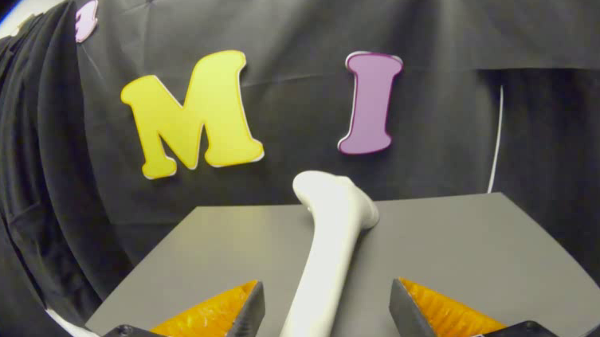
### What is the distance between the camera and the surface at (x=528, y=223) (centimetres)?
18.5 cm

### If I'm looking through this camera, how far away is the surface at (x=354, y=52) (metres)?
0.520 m

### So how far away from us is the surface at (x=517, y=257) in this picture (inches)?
5.8 in

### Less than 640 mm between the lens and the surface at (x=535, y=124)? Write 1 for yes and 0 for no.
1

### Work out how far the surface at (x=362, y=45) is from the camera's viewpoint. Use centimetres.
51.2 cm

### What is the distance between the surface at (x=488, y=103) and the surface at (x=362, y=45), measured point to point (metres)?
0.331 m

